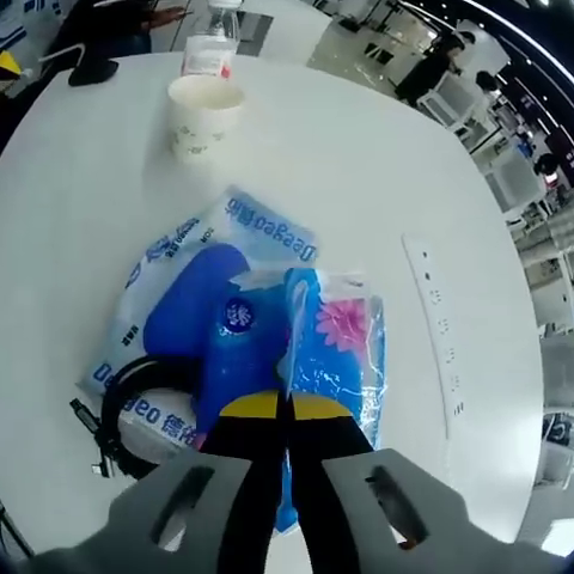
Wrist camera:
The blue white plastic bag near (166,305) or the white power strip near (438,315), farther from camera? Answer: The white power strip
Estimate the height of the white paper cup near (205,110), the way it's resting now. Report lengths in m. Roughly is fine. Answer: 0.08 m
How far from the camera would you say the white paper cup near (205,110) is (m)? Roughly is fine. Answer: 0.16 m
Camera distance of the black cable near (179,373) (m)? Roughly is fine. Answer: 0.15 m
